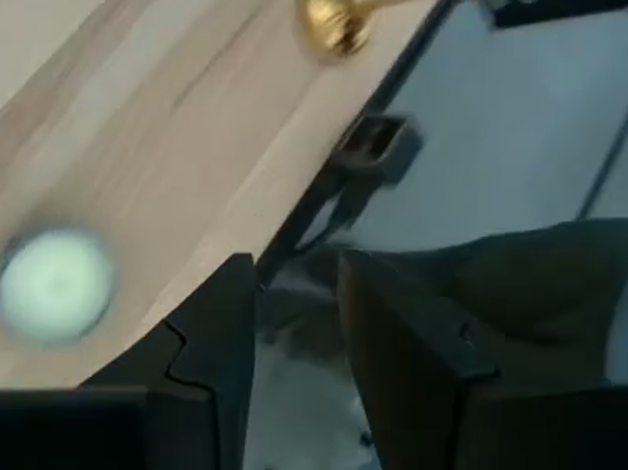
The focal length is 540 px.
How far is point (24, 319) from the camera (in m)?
0.266
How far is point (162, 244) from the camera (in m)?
0.333
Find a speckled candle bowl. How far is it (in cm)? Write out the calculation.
Position in the image: (55, 269)
Edges: (54, 227), (54, 345)
Size in the image = 345 - 227 = 118 px
Physical size: about 6.2 cm
Depth = focal length * physical size / size in the image = 540 * 6.2 / 118 = 28.4 cm
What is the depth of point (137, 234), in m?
0.325
